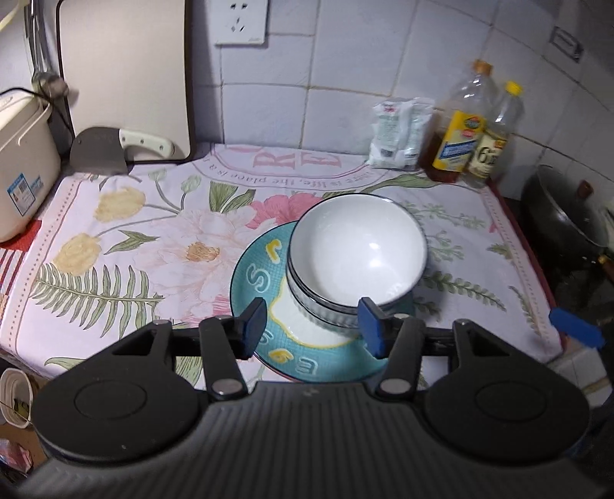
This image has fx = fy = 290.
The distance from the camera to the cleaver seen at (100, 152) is 41.9 centimeters.
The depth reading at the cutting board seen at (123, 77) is 35.3 centimeters.
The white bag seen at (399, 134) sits 47.9 centimeters from the camera.
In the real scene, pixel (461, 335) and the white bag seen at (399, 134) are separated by 46.5 centimeters, point to point.
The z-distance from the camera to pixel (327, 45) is 39.1 centimeters.
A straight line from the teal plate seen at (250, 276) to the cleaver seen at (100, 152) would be 40.1 centimeters long.
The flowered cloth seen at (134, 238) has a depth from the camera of 36.7 centimeters.
